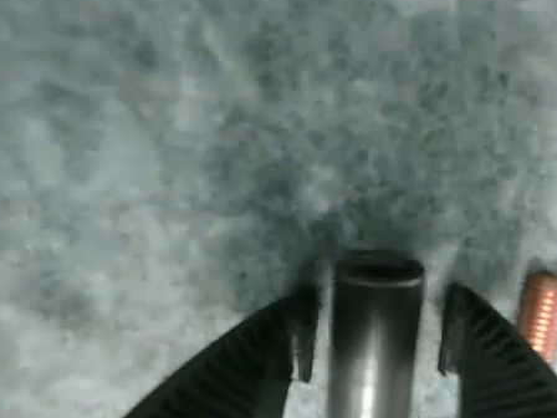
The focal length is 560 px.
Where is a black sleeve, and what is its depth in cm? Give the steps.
Pixel: (376, 363)
Edge pixels: (331, 345), (415, 348)
Size in pixels = √((415 − 331)² + (348 − 345)²) = 84 px
Real size ≈ 2.0 cm
Distance = focal length × real size ÷ size in pixels = 560 × 2.0 ÷ 84 = 13.3 cm
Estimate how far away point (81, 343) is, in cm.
14.2
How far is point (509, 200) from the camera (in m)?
0.137
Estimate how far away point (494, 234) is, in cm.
14.0
